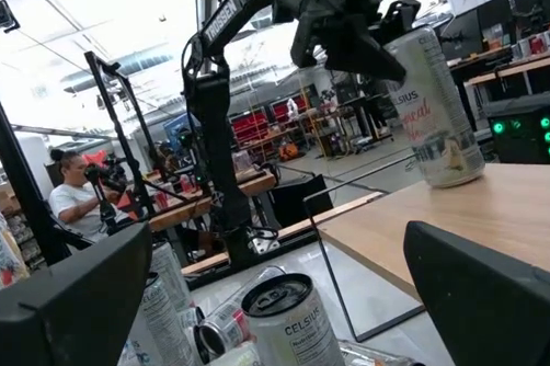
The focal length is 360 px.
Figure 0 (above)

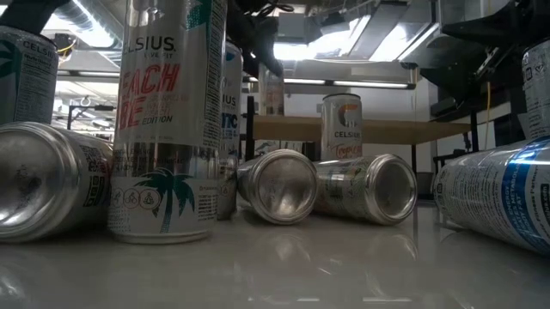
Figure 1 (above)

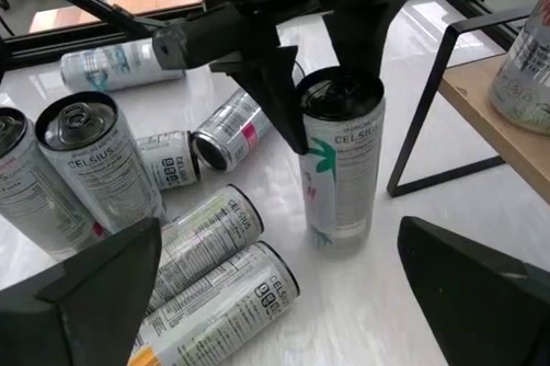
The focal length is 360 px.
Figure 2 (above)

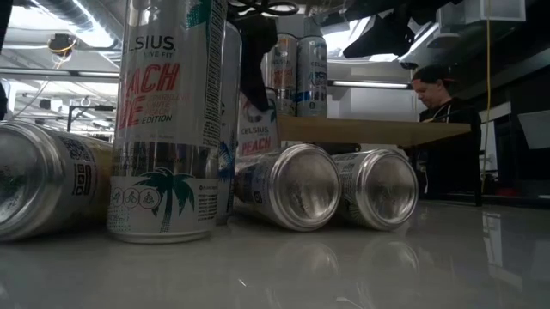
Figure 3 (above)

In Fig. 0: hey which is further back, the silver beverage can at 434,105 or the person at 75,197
The person is further away.
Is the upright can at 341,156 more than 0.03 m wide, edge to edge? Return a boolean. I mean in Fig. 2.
true
